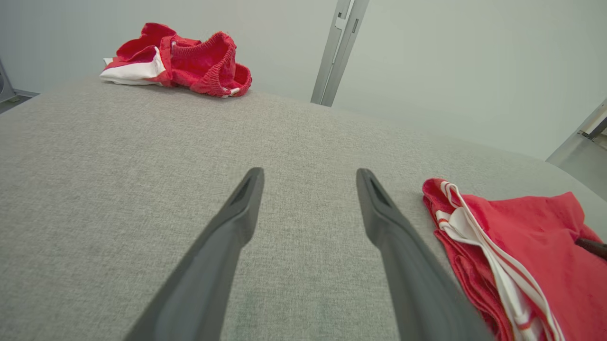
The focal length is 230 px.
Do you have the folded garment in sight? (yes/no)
yes
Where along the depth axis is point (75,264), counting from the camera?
5.5 inches
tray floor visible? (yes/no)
no
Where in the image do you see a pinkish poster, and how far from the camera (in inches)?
no pinkish poster in view
